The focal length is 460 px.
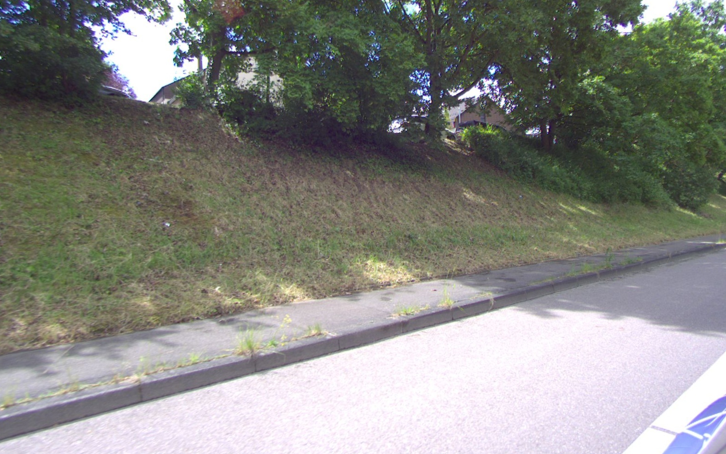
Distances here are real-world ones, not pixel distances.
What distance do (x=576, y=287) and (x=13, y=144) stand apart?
10.5 meters

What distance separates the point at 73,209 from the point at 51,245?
1.12 m

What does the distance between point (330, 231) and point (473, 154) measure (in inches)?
519

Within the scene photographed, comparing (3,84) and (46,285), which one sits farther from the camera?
(3,84)

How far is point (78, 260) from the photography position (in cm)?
579

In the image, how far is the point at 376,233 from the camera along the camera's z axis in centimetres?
1000

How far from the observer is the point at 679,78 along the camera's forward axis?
24.3 meters

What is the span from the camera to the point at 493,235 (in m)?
12.1

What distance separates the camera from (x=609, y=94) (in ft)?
68.6

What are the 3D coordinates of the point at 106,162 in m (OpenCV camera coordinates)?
(-5.12, -1.23, 8.73)

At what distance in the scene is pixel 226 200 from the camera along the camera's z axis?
8.70 meters

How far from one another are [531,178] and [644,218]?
5.62m

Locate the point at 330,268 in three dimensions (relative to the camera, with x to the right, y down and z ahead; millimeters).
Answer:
(-557, 680, 7847)

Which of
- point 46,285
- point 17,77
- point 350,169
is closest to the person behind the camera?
point 46,285

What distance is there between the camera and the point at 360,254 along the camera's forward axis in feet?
29.1

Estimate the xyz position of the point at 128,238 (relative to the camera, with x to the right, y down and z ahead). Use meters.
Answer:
(-3.57, 0.18, 6.72)

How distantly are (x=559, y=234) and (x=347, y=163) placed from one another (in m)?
6.75

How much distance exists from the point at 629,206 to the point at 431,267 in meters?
18.4

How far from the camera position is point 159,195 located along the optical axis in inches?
322

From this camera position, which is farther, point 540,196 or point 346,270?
point 540,196

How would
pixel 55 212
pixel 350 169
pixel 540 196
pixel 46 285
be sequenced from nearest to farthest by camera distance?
pixel 46 285 → pixel 55 212 → pixel 350 169 → pixel 540 196

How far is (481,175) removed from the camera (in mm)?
18148

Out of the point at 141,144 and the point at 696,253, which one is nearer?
the point at 141,144
